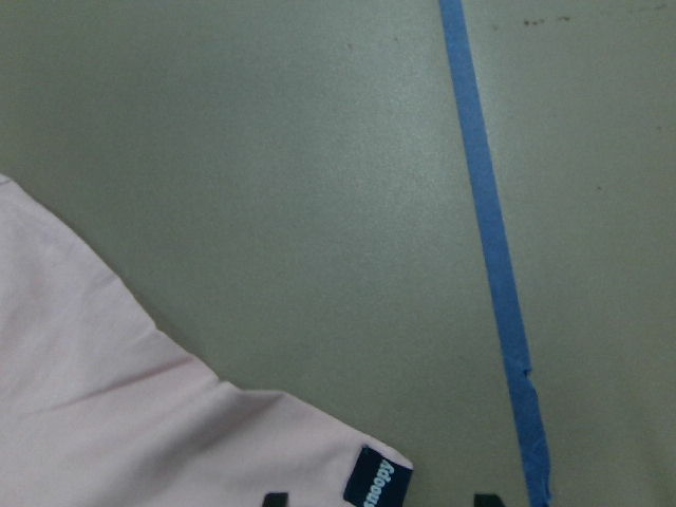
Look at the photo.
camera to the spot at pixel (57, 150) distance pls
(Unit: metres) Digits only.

0.211

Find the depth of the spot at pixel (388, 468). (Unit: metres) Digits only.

0.173

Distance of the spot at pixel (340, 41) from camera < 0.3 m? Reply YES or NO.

YES

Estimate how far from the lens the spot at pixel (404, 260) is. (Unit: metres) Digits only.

0.194

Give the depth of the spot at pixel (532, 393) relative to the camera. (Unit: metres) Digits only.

0.180

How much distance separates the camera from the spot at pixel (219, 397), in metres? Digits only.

0.184

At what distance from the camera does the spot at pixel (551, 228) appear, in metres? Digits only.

0.195

